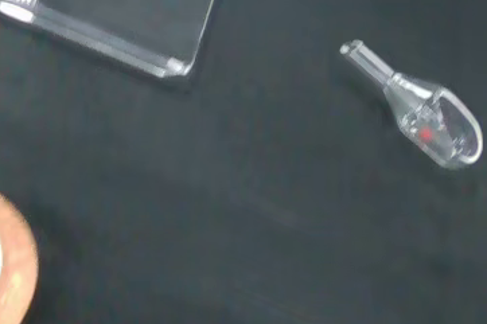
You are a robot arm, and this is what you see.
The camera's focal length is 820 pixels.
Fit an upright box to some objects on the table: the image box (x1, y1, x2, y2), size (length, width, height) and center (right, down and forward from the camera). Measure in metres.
1. clear glass flask: [340, 40, 483, 169]; [0.104, 0.031, 0.024]; [0.103, -0.036, 0.495] m

